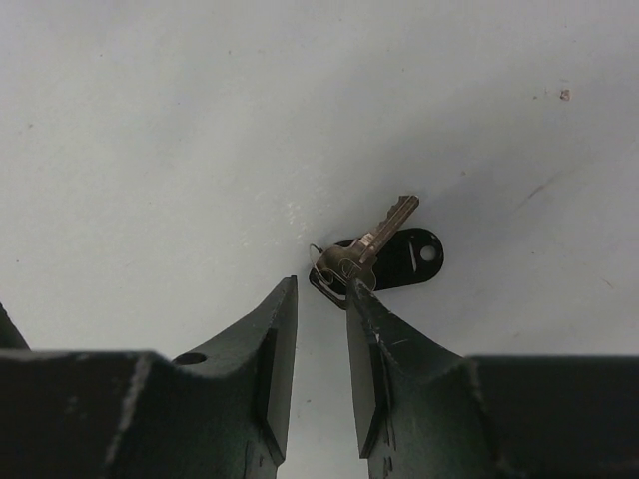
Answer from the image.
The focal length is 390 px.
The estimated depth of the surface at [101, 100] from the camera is 165mm.
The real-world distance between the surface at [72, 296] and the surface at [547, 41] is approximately 226mm.
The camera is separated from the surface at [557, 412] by 31mm.
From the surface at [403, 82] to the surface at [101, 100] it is 128mm.
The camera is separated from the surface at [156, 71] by 162mm.
